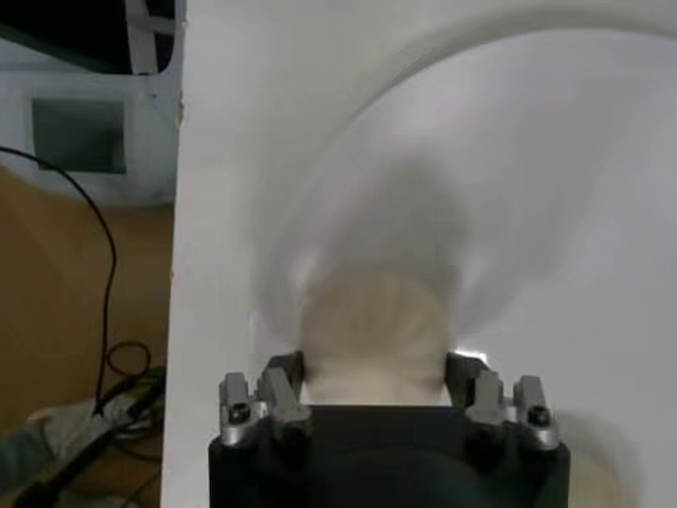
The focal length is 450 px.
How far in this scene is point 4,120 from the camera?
2.663 ft

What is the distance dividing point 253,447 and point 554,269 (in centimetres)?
17.8

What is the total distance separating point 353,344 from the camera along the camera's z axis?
0.746 feet

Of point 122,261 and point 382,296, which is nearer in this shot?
point 382,296

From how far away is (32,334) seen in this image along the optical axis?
1.079m

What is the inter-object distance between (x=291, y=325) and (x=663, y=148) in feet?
0.692

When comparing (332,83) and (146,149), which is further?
(146,149)

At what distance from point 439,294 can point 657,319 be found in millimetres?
116

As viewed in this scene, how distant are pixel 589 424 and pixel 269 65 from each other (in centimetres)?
26.3

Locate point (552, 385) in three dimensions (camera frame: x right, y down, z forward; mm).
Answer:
(117, 72, 241)

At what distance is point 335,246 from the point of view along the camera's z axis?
0.237 m

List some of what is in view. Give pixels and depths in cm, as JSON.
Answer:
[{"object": "baozi", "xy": [371, 330], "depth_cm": 22.8}]

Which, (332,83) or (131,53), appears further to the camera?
(131,53)

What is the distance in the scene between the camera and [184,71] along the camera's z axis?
0.832 feet

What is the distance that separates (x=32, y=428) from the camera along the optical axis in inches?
38.09

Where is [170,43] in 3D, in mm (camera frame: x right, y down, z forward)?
(-283, -353, 766)

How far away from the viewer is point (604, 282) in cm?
23.5

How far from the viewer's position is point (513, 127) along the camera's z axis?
22.7cm
